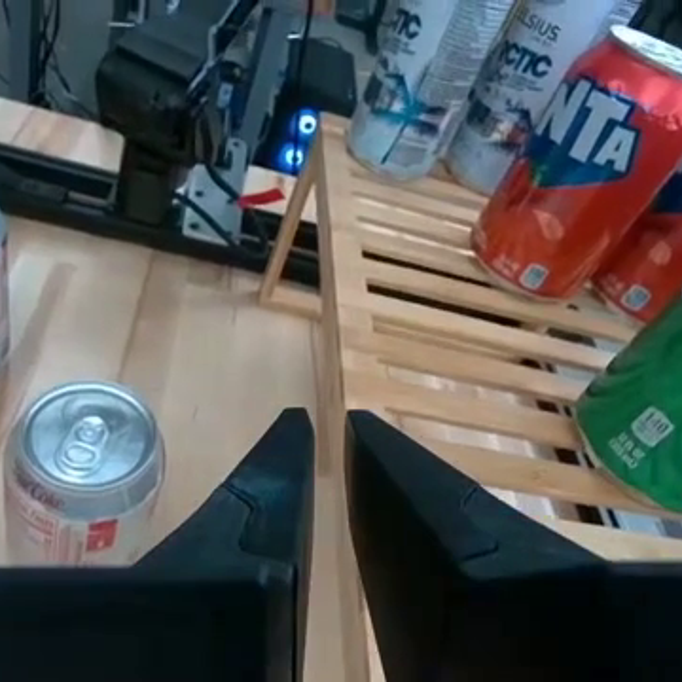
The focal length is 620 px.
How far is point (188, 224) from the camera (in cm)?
53.0
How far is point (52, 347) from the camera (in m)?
0.424
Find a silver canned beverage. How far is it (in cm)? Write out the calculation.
Pixel: (440, 36)
Edges: (379, 55), (466, 96)
Size in pixels = √((466 − 379)² + (96 − 55)²) = 96 px
True size ≈ 5.5 cm
Depth = focal length × true size / size in pixels = 620 × 5.5 / 96 = 35.5 cm
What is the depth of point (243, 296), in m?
0.521
